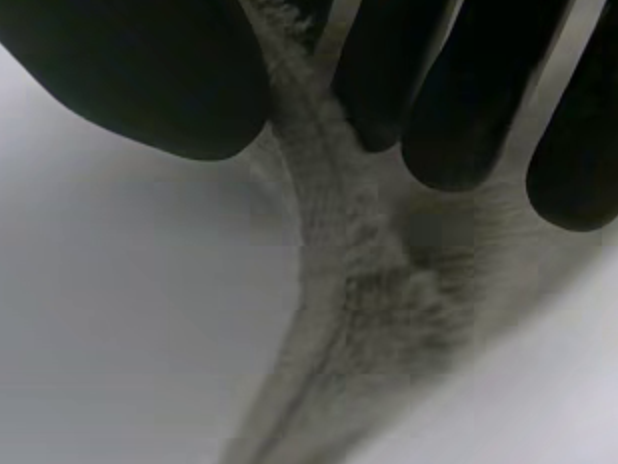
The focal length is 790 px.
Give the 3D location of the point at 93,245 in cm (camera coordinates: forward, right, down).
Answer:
(27.4, -7.4, 0.4)

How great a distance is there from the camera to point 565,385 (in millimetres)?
309

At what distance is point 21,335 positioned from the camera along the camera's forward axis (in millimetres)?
266

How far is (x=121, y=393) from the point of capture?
270 millimetres

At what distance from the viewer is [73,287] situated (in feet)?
0.89

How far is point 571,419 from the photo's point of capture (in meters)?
0.31

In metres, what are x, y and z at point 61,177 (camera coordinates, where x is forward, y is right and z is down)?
(0.276, -0.086, -0.019)

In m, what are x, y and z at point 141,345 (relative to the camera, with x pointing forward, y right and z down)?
(0.274, -0.057, 0.039)

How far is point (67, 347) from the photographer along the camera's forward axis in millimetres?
268

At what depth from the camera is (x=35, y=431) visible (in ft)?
0.86

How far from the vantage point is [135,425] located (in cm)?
27.0

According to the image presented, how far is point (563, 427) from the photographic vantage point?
0.31 metres
